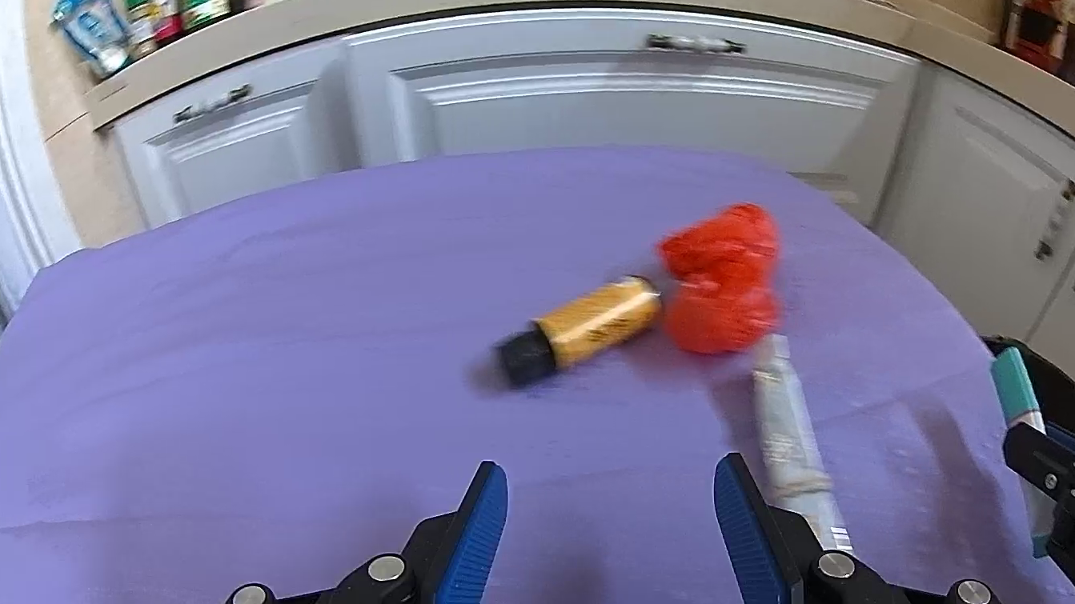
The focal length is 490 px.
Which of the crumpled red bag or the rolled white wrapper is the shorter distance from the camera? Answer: the rolled white wrapper
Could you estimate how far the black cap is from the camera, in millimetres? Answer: about 184 millimetres
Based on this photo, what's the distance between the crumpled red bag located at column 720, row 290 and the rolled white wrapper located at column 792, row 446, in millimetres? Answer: about 69 millimetres
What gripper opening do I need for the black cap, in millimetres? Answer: about 20 millimetres
